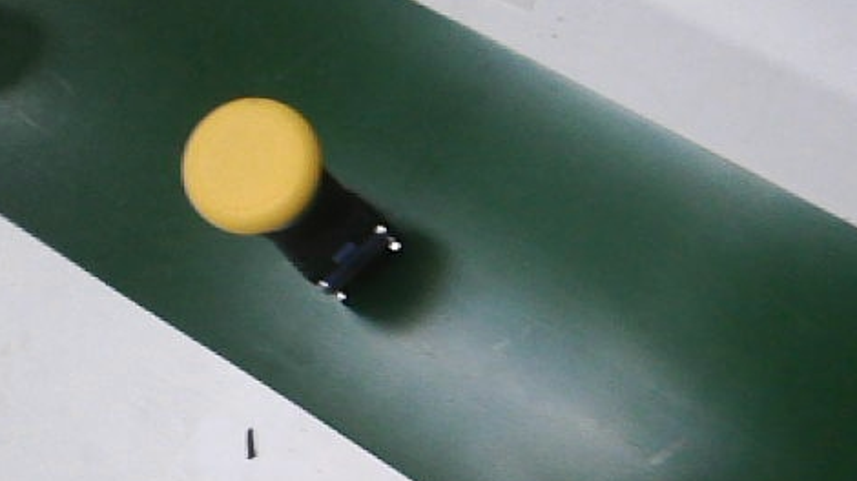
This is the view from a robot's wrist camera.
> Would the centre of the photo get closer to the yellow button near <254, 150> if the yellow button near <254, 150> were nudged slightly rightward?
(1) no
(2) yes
(2)
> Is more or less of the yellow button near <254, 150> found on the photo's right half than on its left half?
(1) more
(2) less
(2)
